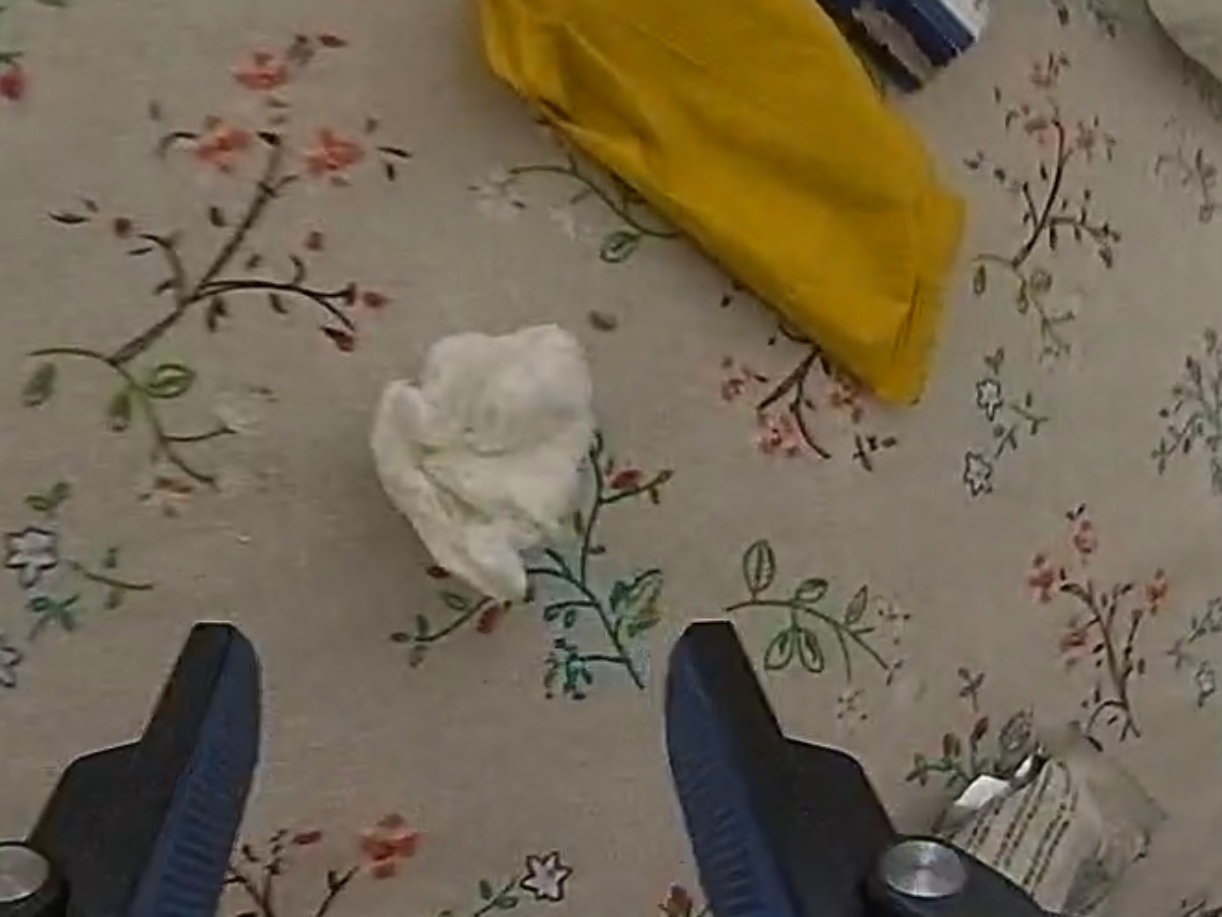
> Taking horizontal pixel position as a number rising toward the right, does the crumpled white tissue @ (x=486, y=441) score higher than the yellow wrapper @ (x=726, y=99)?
no
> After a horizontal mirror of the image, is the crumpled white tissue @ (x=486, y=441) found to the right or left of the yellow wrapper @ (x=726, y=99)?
right
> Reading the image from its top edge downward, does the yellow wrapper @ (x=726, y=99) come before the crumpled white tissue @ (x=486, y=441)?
yes
